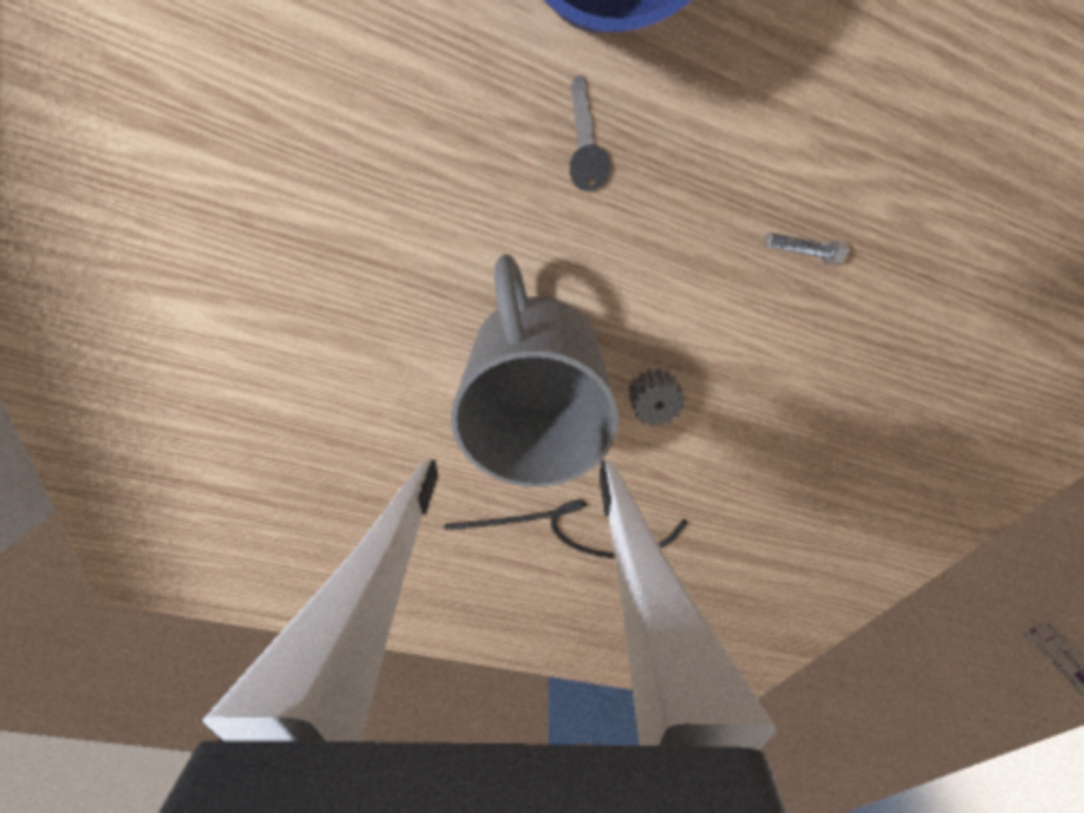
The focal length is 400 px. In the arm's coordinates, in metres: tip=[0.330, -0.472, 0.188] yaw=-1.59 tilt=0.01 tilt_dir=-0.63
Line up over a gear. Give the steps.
Gear: pixel (657, 396)
Spot straight below the gripper: (529, 330)
Gap right in the image ~ 0.088 m
Gap up in the image ~ -0.040 m
Image right, in the arm's axes = (cos(yaw), sin(yaw)) = (cos(-1.59), sin(-1.59)) = (-0.019, -1.000)
Image up, in the arm's axes = (-sin(yaw), cos(yaw)) = (1.000, -0.019)
Move = gap right * image right + gap up * image up = 0.088 * (-0.019, -1.000) + (-0.040) * (1.000, -0.019) = (-0.042, -0.087) m
Goal = tip + move = (0.330, -0.472) + (-0.042, -0.087) = (0.288, -0.559) m
Length of the move = sqrt((-0.042)**2 + (-0.087)**2) = 0.097 m
Already lined up (within 0.02 m)? 0.097 >= 0.02, so no
